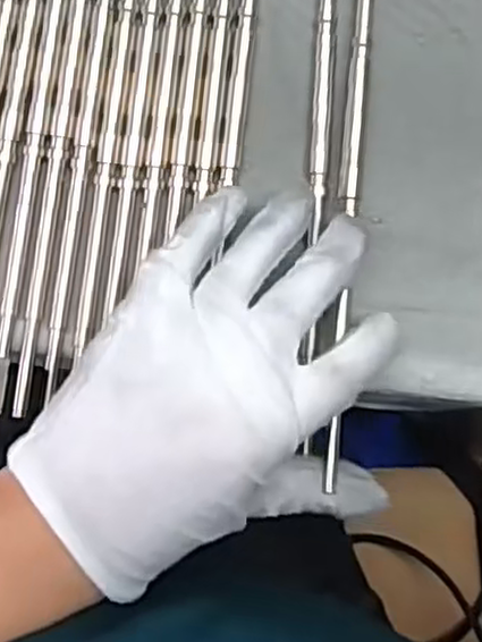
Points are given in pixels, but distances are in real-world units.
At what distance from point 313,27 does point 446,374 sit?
0.511 feet

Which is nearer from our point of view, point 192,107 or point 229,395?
point 229,395

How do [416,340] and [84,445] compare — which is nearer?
[84,445]

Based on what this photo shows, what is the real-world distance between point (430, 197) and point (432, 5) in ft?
0.282

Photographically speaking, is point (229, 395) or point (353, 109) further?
point (353, 109)

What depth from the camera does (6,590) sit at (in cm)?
26.9

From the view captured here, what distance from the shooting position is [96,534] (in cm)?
26.4

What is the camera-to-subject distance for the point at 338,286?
0.297 m

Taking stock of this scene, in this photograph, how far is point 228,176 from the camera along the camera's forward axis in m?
0.320

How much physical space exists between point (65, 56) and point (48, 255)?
8.3cm

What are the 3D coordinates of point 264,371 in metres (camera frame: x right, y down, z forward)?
(0.008, 0.016, 0.279)

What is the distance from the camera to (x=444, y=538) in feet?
2.096

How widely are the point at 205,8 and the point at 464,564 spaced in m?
0.473

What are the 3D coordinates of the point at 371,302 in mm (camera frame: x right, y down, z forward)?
(53, -9, 333)

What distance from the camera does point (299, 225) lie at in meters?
0.306

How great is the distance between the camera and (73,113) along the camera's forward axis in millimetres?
312

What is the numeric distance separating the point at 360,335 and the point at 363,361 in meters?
0.010

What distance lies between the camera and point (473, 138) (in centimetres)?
33.9

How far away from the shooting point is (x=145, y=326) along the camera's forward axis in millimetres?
277

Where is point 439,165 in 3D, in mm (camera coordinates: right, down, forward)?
(85, -68, 339)

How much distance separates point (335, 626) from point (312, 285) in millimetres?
123
